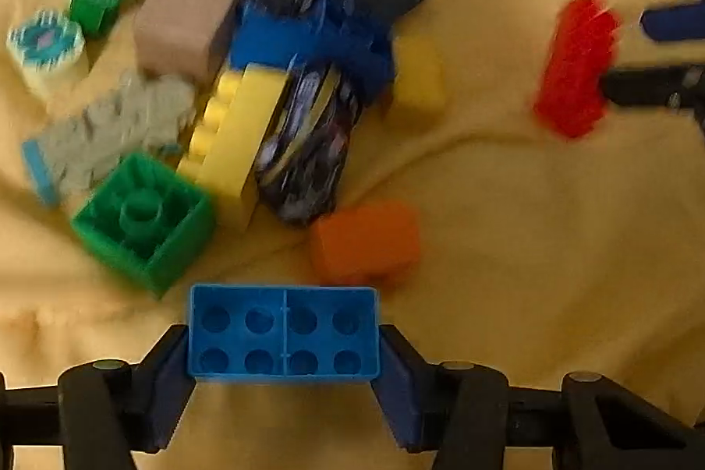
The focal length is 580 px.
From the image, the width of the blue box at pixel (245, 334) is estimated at 21 mm.
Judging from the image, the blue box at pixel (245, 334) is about 43 mm long.
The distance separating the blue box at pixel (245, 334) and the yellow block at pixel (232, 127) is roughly 74 mm.
